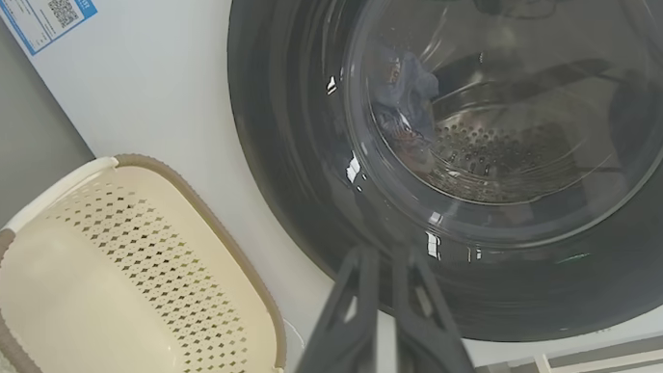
The spot at <76, 128> has a depth from the camera of 61.3cm.
The spot at <656, 256> is at a depth of 40.0cm.
From the spot at <606, 161> to the spot at <228, 89> it is 38.2cm.
Seen from the camera, the spot at <609, 306> lies at a depth of 42.6cm.
Of the spot at <228, 89> and the spot at <606, 161>, the more distant from the viewpoint is the spot at <228, 89>.
The depth of the spot at <466, 124> is 47.1cm.
The estimated distance from the spot at <466, 124> to the spot at <76, 128> is 46.6cm.
